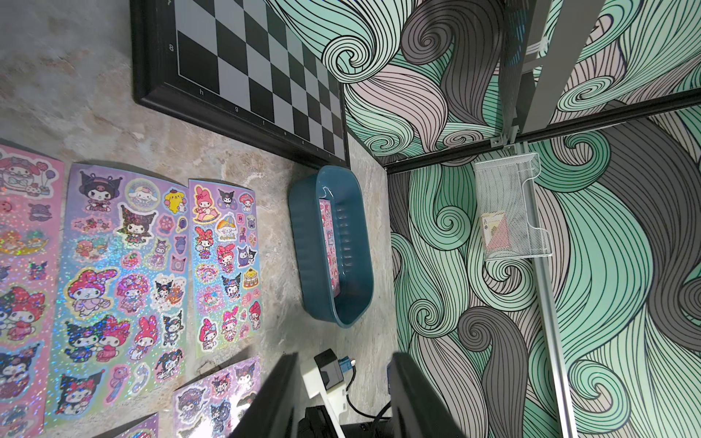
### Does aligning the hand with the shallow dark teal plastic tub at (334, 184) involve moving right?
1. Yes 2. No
2

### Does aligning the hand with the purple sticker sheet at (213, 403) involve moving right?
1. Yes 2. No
2

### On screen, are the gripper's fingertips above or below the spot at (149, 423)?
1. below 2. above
2

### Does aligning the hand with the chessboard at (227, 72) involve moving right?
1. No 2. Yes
1

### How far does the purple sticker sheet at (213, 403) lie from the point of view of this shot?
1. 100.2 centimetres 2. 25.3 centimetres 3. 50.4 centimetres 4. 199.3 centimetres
2

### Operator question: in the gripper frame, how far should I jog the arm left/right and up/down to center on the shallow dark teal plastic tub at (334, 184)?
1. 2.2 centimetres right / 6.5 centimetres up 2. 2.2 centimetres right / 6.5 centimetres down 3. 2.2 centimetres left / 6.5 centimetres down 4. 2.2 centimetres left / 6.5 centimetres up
3

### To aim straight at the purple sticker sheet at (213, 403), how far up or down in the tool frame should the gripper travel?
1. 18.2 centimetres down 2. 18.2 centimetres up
1

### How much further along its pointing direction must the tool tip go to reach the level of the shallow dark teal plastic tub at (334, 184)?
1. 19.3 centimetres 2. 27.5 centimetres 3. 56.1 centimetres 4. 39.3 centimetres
4

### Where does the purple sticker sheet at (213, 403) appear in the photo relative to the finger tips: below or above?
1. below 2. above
1

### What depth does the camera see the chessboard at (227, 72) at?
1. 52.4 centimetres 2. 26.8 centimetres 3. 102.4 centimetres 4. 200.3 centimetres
2

